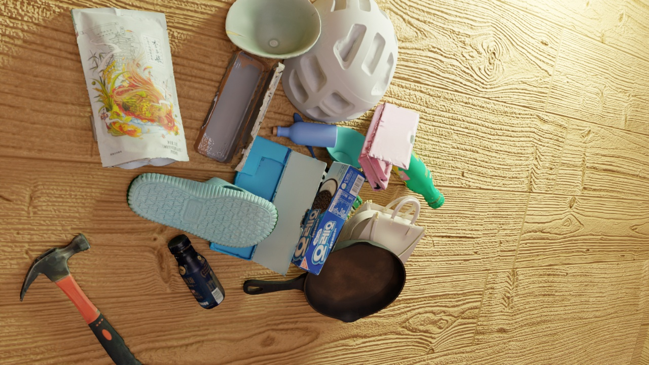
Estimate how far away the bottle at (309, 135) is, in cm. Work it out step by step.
Edge pixels: (273, 130), (337, 137)
Real size ≈ 13.1 cm
Size in pixels = √((337 − 273)² + (137 − 130)²) = 64 px
Focal length ≈ 470 px
Distance from the camera = focal length × real size ÷ size in pixels = 470 × 13.1 ÷ 64 = 96.2 cm
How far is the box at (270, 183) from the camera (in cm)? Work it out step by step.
Edge pixels: (287, 147), (243, 259)
Real size ≈ 24.3 cm
Size in pixels = √((287 − 243)² + (259 − 147)²) = 120 px
Distance from the camera = focal length × real size ÷ size in pixels = 470 × 24.3 ÷ 120 = 95.2 cm
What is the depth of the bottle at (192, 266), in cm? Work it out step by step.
Edge pixels: (173, 237), (217, 305)
Real size ≈ 15.8 cm
Size in pixels = √((217 − 173)² + (305 − 237)²) = 81 px
Distance from the camera = focal length × real size ÷ size in pixels = 470 × 15.8 ÷ 81 = 91.7 cm
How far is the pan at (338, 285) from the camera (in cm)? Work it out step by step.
Edge pixels: (251, 294), (379, 244)
Real size ≈ 30.3 cm
Size in pixels = √((379 − 251)² + (294 − 244)²) = 137 px
Distance from the camera = focal length × real size ÷ size in pixels = 470 × 30.3 ÷ 137 = 103.9 cm
